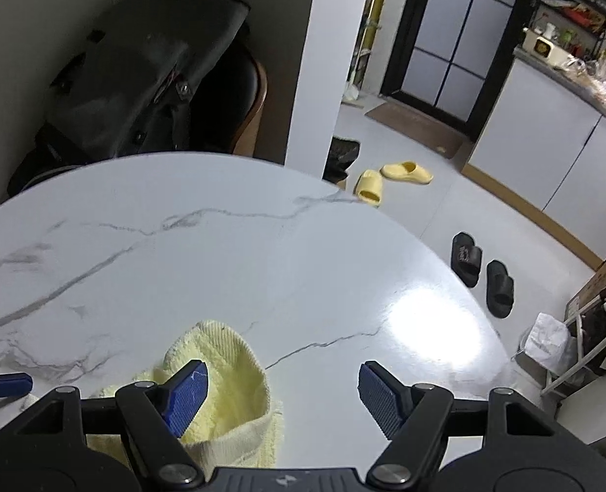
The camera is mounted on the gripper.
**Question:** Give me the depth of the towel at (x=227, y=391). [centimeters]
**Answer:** 19.5cm or so.

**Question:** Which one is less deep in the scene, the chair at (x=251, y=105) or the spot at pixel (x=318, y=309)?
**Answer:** I'd say the spot at pixel (x=318, y=309).

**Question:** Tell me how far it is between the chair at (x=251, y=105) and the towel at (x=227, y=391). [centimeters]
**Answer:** The distance is about 53.5cm.

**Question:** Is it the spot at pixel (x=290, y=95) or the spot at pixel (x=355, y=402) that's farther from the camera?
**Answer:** The spot at pixel (x=290, y=95) is deeper.

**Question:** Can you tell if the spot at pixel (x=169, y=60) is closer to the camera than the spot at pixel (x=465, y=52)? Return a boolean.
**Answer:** True

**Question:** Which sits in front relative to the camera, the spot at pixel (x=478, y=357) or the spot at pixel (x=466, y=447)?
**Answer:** Pretty sure it's the spot at pixel (x=466, y=447).

